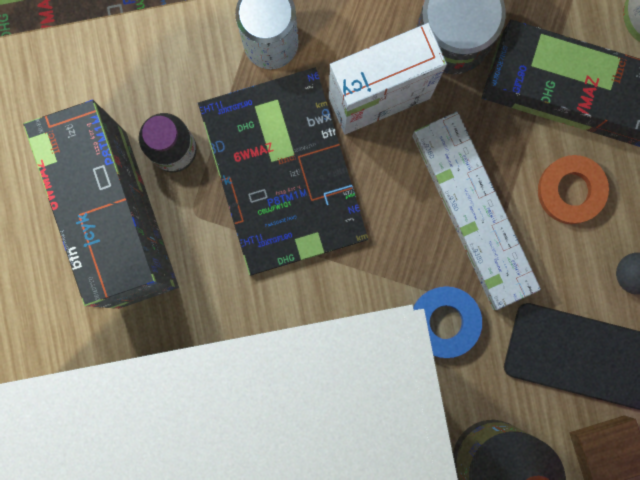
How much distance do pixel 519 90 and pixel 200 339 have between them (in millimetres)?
380

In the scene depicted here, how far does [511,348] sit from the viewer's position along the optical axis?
1.345 meters

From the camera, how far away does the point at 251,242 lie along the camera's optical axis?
52.79 inches

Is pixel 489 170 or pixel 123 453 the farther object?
pixel 489 170

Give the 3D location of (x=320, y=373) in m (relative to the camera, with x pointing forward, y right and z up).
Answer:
(0.778, 0.000, -0.073)

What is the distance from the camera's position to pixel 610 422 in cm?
132.7

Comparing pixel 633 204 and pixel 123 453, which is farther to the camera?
pixel 633 204

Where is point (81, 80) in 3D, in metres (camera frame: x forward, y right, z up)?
(1.369, -0.230, 0.154)

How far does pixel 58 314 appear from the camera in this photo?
135.6 centimetres

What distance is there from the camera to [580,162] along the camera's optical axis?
1.344 meters

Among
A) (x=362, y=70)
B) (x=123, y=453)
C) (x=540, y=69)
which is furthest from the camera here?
(x=540, y=69)

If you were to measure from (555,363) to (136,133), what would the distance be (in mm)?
456

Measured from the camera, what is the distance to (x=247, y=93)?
1.349 meters

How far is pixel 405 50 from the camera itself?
118.5 centimetres

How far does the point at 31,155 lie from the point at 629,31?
1.926 ft

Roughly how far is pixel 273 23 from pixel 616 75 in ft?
1.042

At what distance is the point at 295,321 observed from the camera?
53.34 inches
